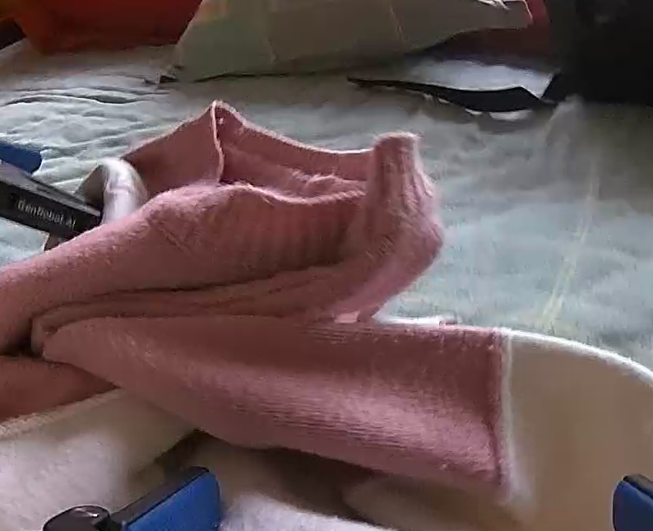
In the actual world, the spot at pixel [437, 286] is how far from the spot at pixel [493, 116]?
Options: 46.2 centimeters | 126.1 centimeters | 76.3 centimeters | 27.9 centimeters
27.9 centimeters
How far away from the viewer does the spot at pixel [300, 74] sit?
Options: 138.2 centimeters | 70.7 centimeters
70.7 centimeters
Range to the spot at pixel [646, 200]?
Options: 19.0 centimeters | 40.1 centimeters
40.1 centimeters
How much distance separates the camera from the spot at pixel [493, 116]?
Options: 19.0 centimeters | 55.1 centimeters | 32.4 centimeters | 94.0 centimeters
55.1 centimeters
Say the depth of the spot at pixel [473, 197].
Options: 27.2 centimeters | 42.5 centimeters
42.5 centimeters
Depth of the spot at pixel [551, 265] from the viewer?
Options: 112.5 centimeters | 75.8 centimeters | 34.4 centimeters | 51.0 centimeters
34.4 centimeters
what depth is the spot at pixel [437, 286] at
Options: 33.8 centimeters | 20.4 centimeters
33.8 centimeters
The spot at pixel [136, 94]: more than 100 centimeters from the lens or not?
Options: Yes | No
No
